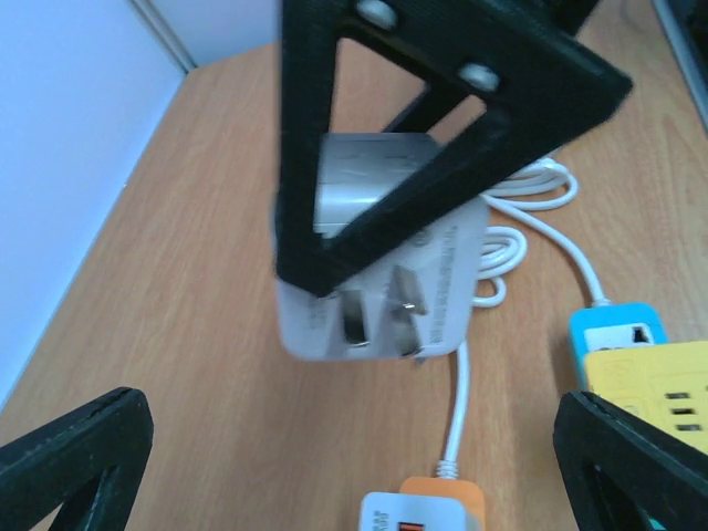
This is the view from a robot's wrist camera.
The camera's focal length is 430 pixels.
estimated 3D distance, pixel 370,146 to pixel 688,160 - 32.6 cm
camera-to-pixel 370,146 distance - 13.2 cm
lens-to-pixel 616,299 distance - 29.6 cm
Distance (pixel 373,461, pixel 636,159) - 31.4 cm
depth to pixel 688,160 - 33.0 cm
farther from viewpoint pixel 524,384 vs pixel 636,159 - pixel 636,159
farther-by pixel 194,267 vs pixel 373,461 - 19.2 cm
